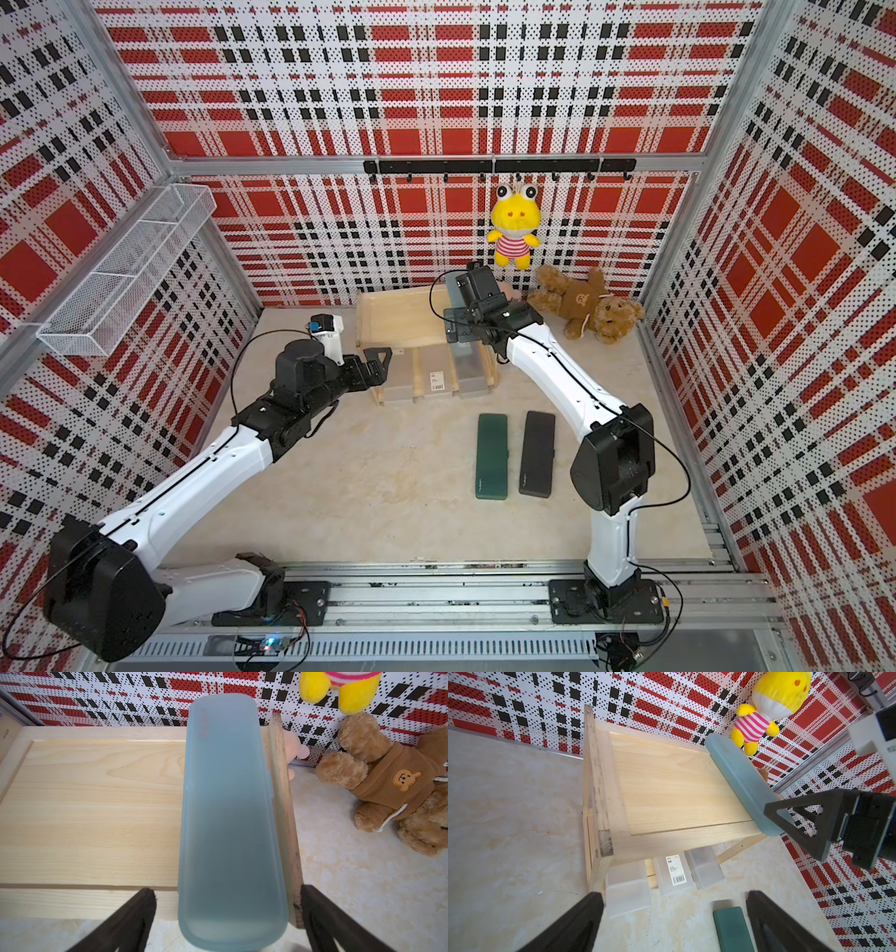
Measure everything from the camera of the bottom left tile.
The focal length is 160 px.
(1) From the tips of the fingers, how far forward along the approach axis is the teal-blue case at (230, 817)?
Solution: 5.4cm
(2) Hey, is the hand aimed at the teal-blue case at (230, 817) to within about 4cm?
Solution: yes
